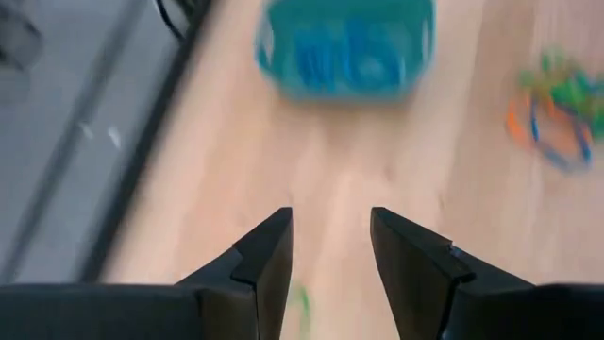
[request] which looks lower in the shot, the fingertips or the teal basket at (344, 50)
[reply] the fingertips
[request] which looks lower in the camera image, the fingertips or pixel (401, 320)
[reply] pixel (401, 320)
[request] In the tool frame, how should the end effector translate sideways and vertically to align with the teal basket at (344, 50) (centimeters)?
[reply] right: 3.0 cm; up: 6.6 cm
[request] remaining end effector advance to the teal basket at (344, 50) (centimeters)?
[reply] 23.7 cm
